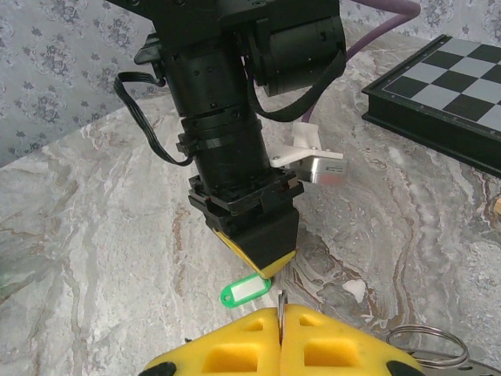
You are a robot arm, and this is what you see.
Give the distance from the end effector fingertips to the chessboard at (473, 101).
38.5 centimeters

